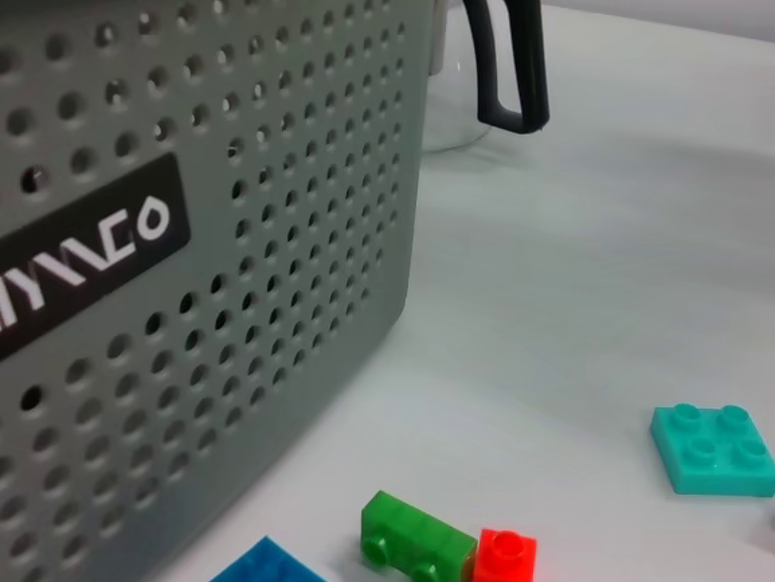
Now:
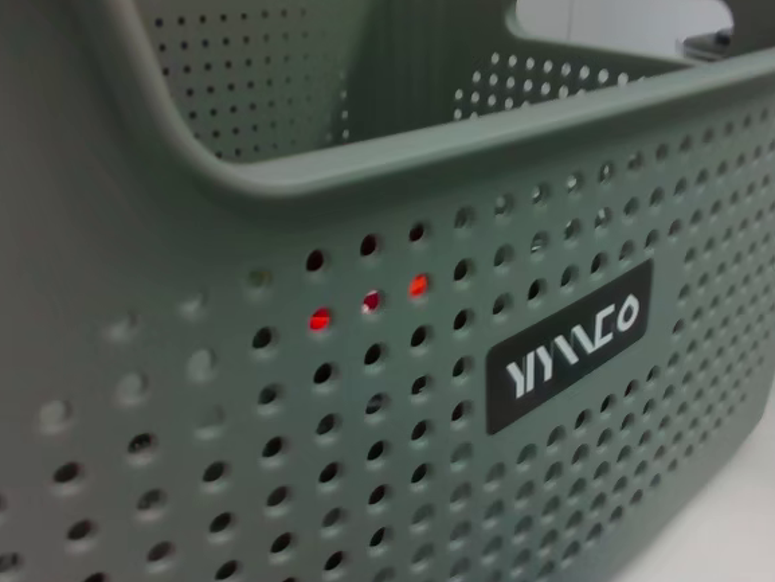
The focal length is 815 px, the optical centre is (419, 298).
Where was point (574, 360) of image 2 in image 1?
[78, 281]
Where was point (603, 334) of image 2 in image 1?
[119, 245]
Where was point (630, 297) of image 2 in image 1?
[150, 200]
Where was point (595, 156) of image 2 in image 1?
[27, 26]
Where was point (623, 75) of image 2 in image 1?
out of view
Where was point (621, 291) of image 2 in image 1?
[131, 193]
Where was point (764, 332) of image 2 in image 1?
[377, 225]
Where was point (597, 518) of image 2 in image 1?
[177, 448]
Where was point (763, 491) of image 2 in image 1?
[401, 382]
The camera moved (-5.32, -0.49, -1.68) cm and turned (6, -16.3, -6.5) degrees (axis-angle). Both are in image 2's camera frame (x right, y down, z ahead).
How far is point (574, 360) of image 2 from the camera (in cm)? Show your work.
Same point in image 1: (78, 281)
Lens distortion: small
Corrected for the turn = (78, 281) rotated by (-6, 16.3, 6.5) degrees = (326, 342)
Parallax in x = 326 - 574 = -248 px
Pixels from centre = 326 - 419 = -93 px
Depth = (focal length × move right - pixels from centre × move ahead) / parallax = (815 × (-5.32) - (-93) × (-1.68)) / (-248) = (-4335.8 - 156.24) / (-248) = -4492.04 / (-248) = 18.1 cm
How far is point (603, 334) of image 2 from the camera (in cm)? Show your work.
Same point in image 1: (119, 245)
Lens distortion: small
Corrected for the turn = (119, 245) rotated by (-6, 16.3, 6.5) degrees = (366, 313)
Parallax in x = 366 - 603 = -237 px
Pixels from centre = 366 - 419 = -53 px
Depth = (focal length × move right - pixels from centre × move ahead) / parallax = (815 × (-5.32) - (-53) × (-1.68)) / (-237) = (-4335.8 - 89.04) / (-237) = -4424.84 / (-237) = 18.7 cm
